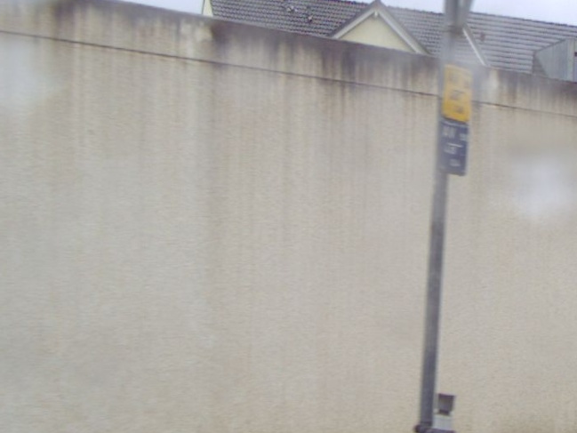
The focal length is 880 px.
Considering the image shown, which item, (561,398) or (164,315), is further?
(561,398)

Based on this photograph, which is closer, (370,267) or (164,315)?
(164,315)

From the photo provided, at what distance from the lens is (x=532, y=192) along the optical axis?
586cm

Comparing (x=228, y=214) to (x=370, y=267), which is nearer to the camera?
(x=228, y=214)

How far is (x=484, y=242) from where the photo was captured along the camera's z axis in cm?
567

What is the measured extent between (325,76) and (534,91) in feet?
5.21

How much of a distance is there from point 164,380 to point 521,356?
2478 millimetres

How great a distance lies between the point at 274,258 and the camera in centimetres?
498

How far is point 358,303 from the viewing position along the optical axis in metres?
5.20

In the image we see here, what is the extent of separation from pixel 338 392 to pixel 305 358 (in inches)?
11.8

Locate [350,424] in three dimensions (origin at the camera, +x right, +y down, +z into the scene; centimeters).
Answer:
(37, 119, 514)

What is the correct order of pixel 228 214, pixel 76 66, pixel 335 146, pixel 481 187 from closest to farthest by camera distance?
pixel 76 66 < pixel 228 214 < pixel 335 146 < pixel 481 187

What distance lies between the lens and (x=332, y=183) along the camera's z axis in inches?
203

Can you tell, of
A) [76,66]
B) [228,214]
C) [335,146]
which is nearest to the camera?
[76,66]

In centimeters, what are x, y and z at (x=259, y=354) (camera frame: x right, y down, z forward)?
(-16, 74, 490)

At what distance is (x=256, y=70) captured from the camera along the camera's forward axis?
494 centimetres

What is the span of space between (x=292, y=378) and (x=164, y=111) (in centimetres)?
159

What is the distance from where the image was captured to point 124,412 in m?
4.53

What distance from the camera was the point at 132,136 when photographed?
464 cm

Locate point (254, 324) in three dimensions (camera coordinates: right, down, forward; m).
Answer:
(-0.18, 0.58, 4.90)

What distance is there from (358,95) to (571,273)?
2056mm

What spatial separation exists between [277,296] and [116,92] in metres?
1.36

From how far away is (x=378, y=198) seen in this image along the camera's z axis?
528 centimetres
